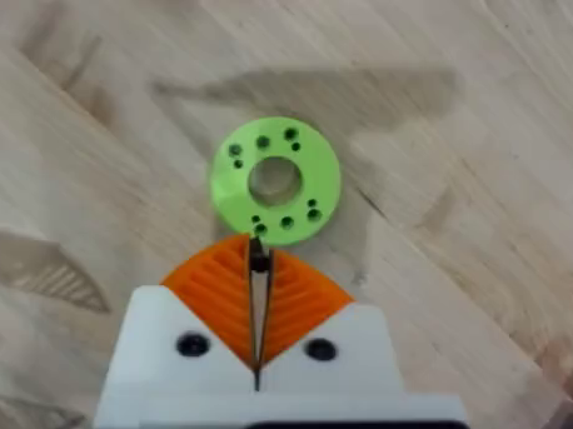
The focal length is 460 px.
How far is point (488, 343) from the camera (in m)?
0.356
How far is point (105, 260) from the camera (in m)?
0.342
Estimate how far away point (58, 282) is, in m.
0.346
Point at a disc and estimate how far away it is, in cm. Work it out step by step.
Position in the image: (279, 139)
Edge pixels: (210, 181), (340, 181)
Span in the image = 340 − 210 = 130 px
Physical span ≈ 8.8 cm
Distance = focal length × physical span ÷ span in the image = 460 × 8.8 ÷ 130 = 31.1 cm
